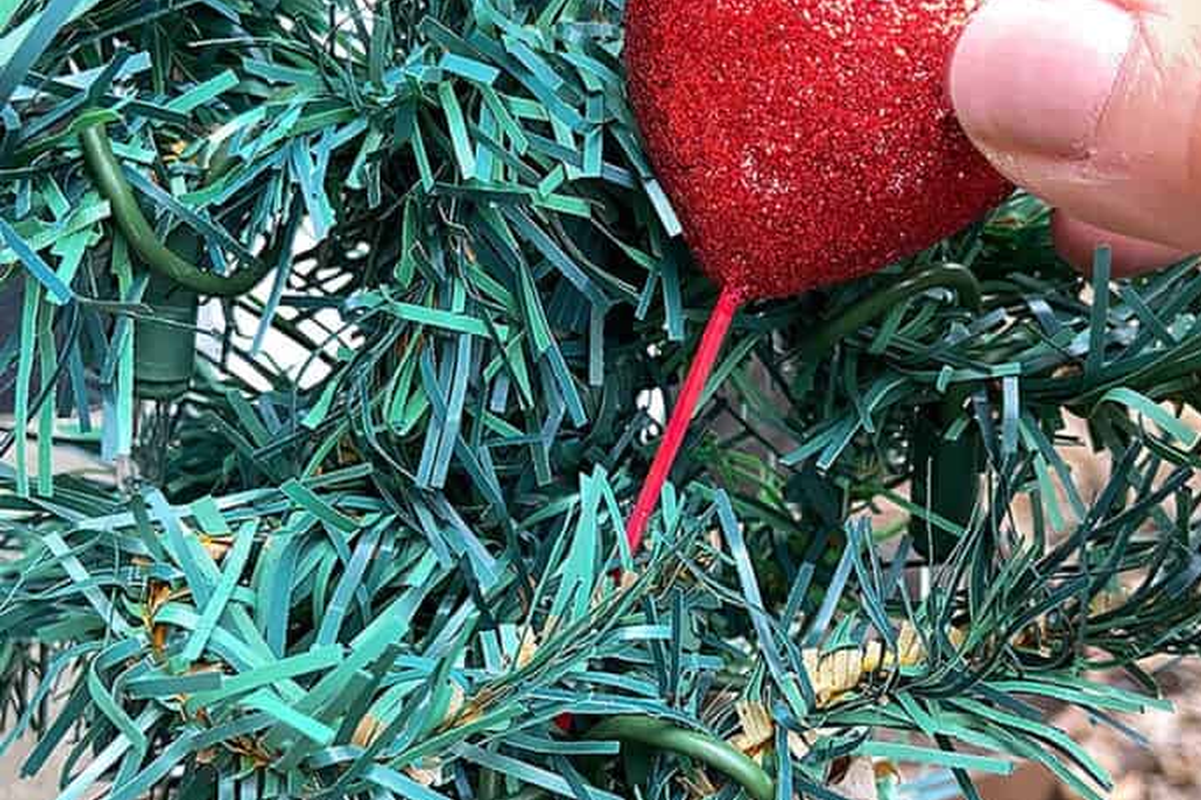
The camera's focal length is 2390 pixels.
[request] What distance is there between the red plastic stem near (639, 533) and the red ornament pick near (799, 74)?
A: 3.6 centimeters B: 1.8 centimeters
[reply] A
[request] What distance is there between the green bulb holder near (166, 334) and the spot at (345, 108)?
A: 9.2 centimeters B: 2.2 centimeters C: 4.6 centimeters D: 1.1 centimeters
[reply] B
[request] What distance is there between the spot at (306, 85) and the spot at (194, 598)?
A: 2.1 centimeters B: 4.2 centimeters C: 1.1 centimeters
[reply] B
